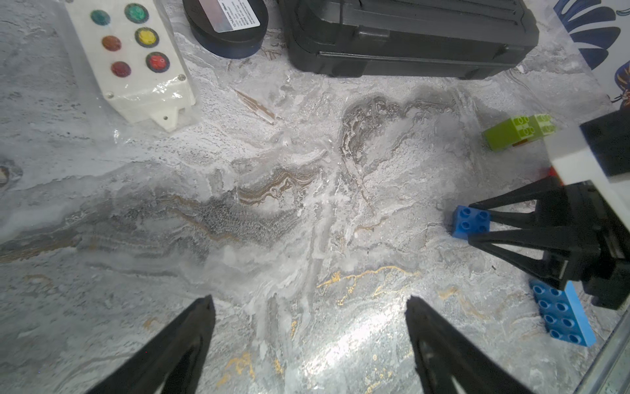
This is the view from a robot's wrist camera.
How far ahead of the fingertips is the long blue lego brick at column 567, row 324, measured along the gripper's pointing direction? -> 9.6 cm.
How far is the black plastic case at column 464, row 38 beyond where the jaws currently end, along the gripper axis? -> 23.5 cm.
Work out how much the end effector should move sideways and vertically to point at the black plastic case at column 464, row 38. -> 17.8 cm to the right and 11.5 cm up.
